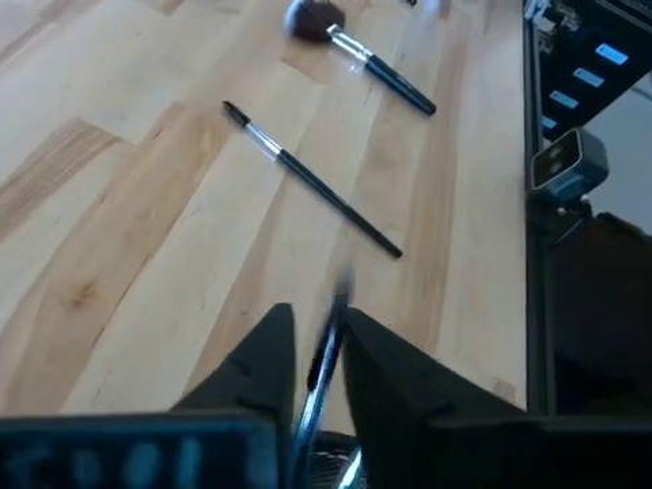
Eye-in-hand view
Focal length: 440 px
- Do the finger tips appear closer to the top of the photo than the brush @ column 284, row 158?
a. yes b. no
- b.
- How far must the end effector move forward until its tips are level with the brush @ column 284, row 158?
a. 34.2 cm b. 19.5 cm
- b.
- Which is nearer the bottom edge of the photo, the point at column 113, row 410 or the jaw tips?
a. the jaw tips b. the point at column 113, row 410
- b.
